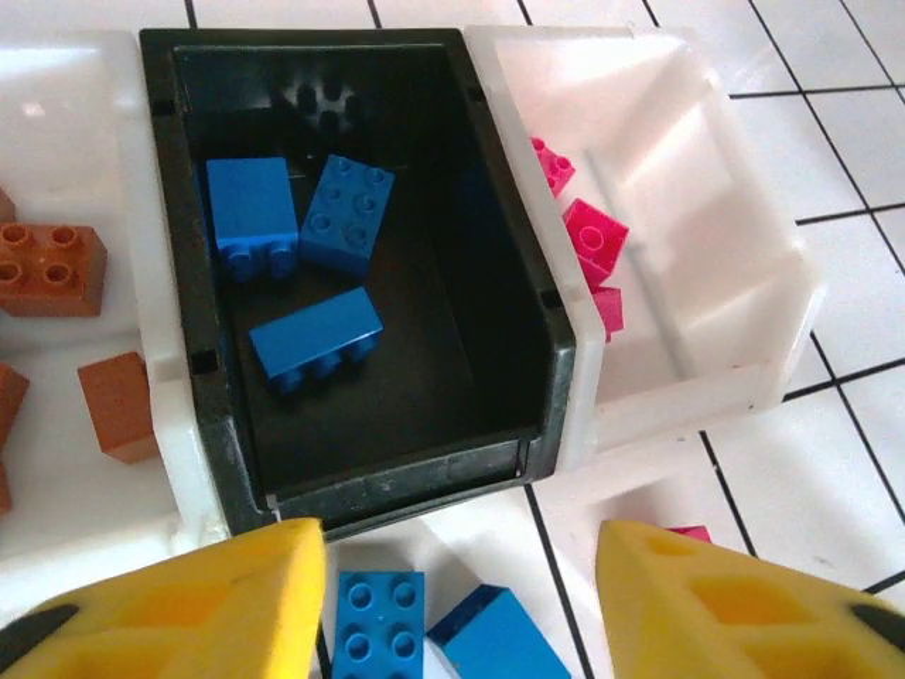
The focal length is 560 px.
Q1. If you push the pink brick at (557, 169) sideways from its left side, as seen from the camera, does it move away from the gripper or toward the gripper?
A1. Away from the gripper

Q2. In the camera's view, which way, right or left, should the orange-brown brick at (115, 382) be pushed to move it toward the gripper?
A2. Right

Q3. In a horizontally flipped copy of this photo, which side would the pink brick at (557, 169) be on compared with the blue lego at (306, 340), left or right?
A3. Left

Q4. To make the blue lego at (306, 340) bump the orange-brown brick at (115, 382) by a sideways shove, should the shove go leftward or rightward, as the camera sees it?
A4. Leftward

